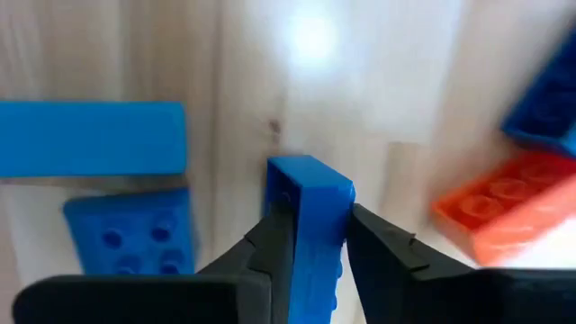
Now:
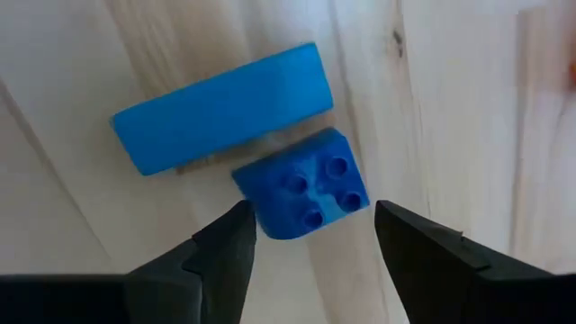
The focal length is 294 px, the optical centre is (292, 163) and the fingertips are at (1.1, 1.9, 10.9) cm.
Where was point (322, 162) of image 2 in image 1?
[154, 222]
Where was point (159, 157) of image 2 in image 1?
out of view
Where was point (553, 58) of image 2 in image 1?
[416, 192]
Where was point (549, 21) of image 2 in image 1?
[418, 159]
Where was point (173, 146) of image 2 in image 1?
out of view
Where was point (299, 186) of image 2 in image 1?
[117, 240]
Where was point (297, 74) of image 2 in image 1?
[154, 130]
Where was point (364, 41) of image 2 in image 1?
[240, 118]
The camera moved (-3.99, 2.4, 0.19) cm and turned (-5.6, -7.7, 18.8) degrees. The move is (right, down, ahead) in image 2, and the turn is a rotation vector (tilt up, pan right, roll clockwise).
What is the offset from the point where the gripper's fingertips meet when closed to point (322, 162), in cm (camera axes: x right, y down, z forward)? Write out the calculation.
Same point in image 1: (154, 222)
Lens distortion: small
With the camera's turn undone = (154, 222) rotated by (5.6, 7.7, -18.8) degrees = (221, 223)
Disparity in x = 221 - 322 = -101 px
Pixels from centre = 221 - 292 = -71 px
Depth = (focal length × move right - pixels from centre × move ahead) / disparity = (294 × (-3.99) - (-71) × 0.19) / (-101) = (-1173.06 - (-13.49)) / (-101) = -1159.57 / (-101) = 11.5 cm
Right of the camera = (x - centre x) × depth / focal length = (322 - 292) × 11.5 / 294 = 1.2 cm
Down from the camera = (y - centre y) × depth / focal length = (162 - 163) × 11.5 / 294 = 0.0 cm
Offset = (right, down, depth) - fingertips = (1.2, 0.0, 11.5) - (1.1, 1.9, 10.9) = (0.1, -1.9, 0.6) cm
Between the fingers? maybe
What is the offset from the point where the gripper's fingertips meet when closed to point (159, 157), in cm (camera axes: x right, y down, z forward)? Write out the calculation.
Same point in image 1: out of view, so can't triangulate
Depth by eye ≈ 10.3 cm
Right of the camera = (x - centre x) × depth / focal length = (159 - 292) × 10.3 / 294 = -4.7 cm
Down from the camera = (y - centre y) × depth / focal length = (157 - 163) × 10.3 / 294 = -0.2 cm
Offset = (right, down, depth) - fingertips = (-4.7, -0.2, 10.3) - (1.1, 1.9, 10.9) = (-5.8, -2.1, -0.6) cm
Between the fingers? no
